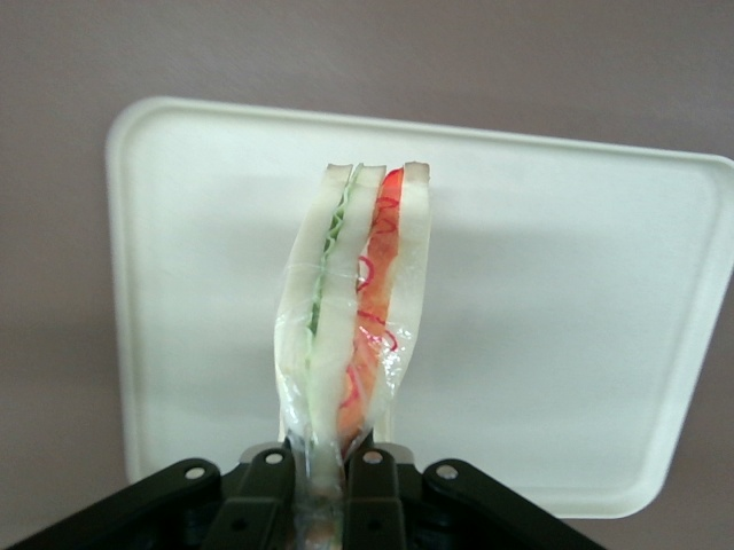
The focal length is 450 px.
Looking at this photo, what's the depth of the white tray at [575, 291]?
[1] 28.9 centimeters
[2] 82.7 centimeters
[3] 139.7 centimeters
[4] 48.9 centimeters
[1]

